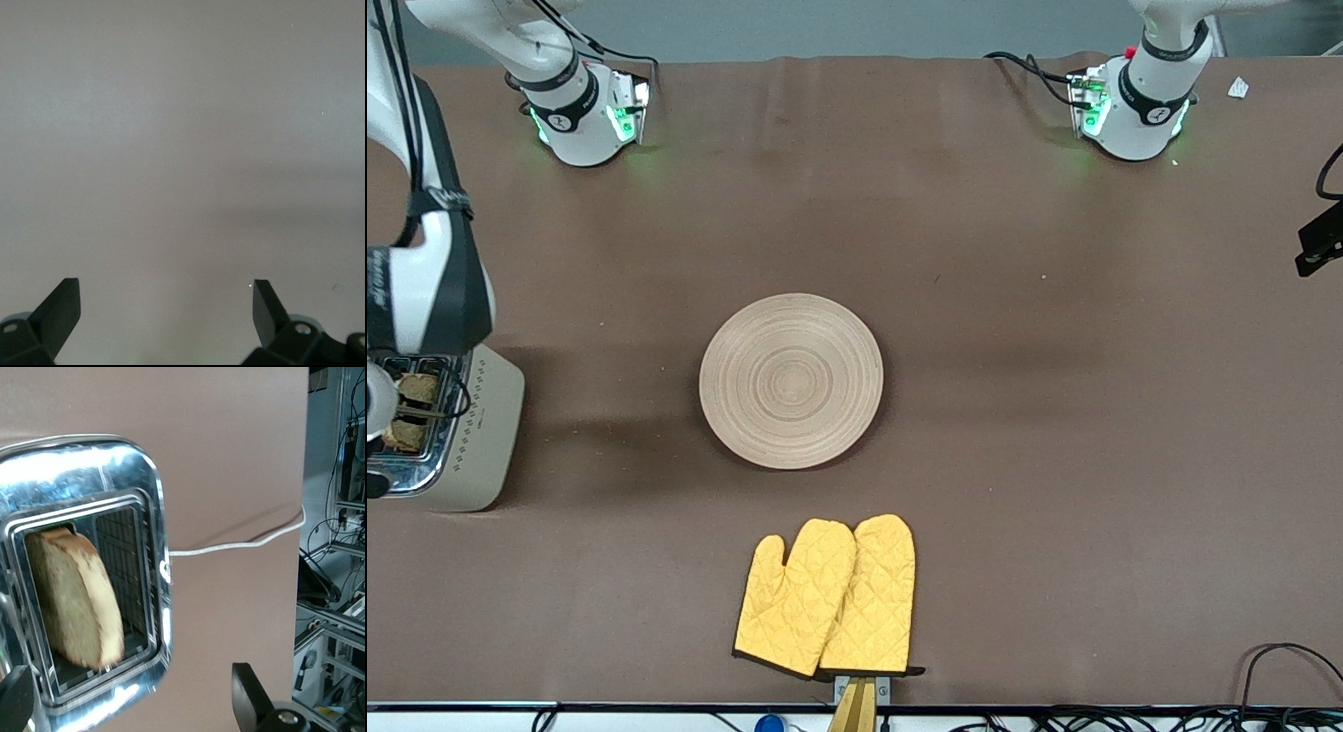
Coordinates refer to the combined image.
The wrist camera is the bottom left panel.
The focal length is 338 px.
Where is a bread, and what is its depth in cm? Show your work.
Position in the image: (76, 598)
Opposite edges: (60, 527), (95, 670)
Apparent size = sqrt((95 - 60)^2 + (670 - 527)^2) = 147 px
True size ≈ 10.5 cm
Distance from the camera = focal length * true size / apparent size = 338 * 10.5 / 147 = 24.1 cm
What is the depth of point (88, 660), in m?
0.243
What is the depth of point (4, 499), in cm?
21.1
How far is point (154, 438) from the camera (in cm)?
47.4
